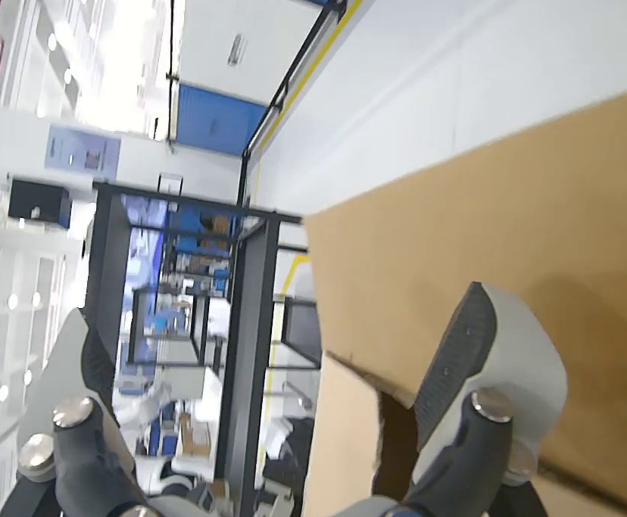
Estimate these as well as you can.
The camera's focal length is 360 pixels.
Operator: What's the depth to the spot at (x=566, y=69)?
(A) 102.6 centimetres (B) 22.3 centimetres (C) 37.1 centimetres (D) 61.7 centimetres
Robot: A
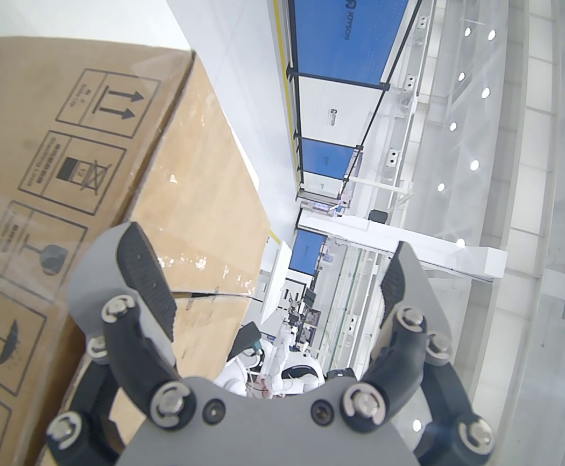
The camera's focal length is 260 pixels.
Operator: What's the depth to the cardboard at pixel (x=51, y=174)?
(A) 10.8 centimetres (B) 28.0 centimetres (C) 17.4 centimetres
Robot: A
